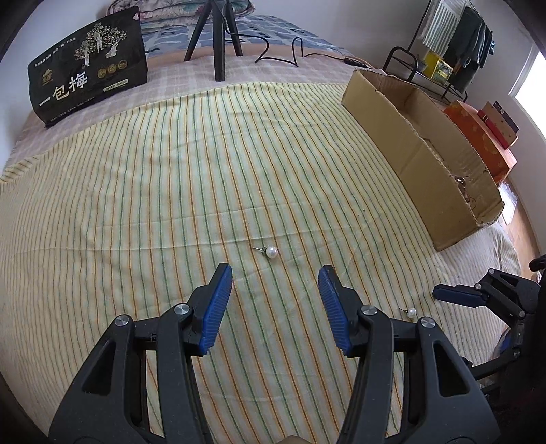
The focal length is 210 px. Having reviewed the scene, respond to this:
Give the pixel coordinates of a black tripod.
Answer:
[218, 38]

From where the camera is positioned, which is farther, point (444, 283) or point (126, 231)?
point (444, 283)

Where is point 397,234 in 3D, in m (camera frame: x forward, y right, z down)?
(0.174, 0.116, 0.017)

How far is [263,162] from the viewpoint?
0.617 ft

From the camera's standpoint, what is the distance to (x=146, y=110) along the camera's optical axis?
0.684ft

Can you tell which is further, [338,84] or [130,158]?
[338,84]

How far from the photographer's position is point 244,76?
0.282 m

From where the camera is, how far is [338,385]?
0.349ft

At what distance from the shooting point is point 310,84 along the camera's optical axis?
0.289 meters

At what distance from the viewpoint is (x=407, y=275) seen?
0.156 metres

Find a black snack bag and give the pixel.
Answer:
(88,85)

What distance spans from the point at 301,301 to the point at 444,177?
170mm

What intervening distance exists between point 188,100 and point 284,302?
0.832 feet

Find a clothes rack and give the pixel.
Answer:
[453,40]

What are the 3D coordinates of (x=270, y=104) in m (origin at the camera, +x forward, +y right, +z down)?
(0.239, -0.005, -0.139)

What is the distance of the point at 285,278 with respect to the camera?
0.141 meters

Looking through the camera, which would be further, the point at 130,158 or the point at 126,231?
the point at 130,158

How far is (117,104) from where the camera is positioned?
0.215 metres

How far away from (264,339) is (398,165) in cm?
22.2

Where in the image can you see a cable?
(293, 54)

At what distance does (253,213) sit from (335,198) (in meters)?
0.074
